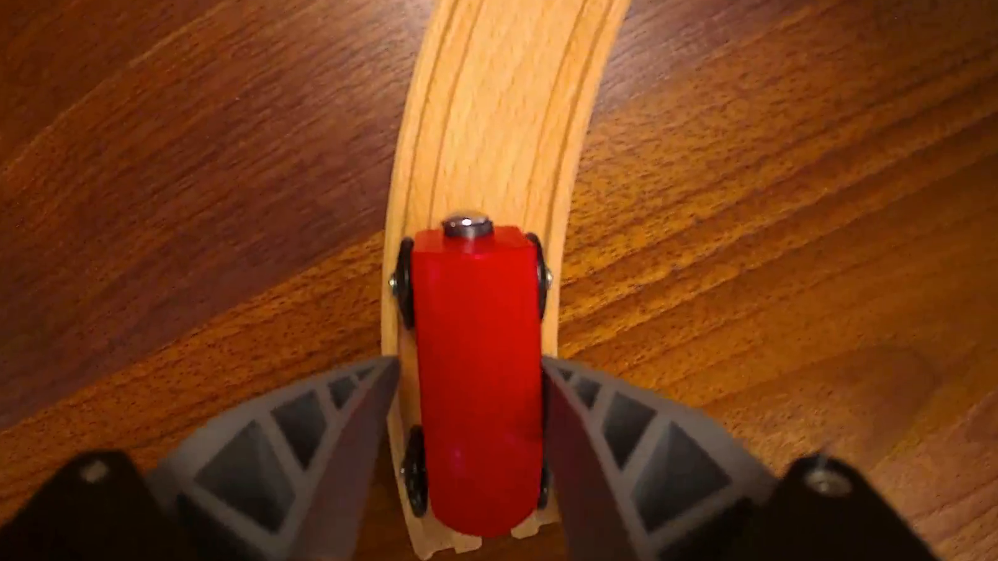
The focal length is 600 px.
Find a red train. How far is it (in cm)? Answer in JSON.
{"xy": [474, 382], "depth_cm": 11.7}
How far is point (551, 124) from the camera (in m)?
0.13
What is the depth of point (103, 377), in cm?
14.5
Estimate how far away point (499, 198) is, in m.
0.13
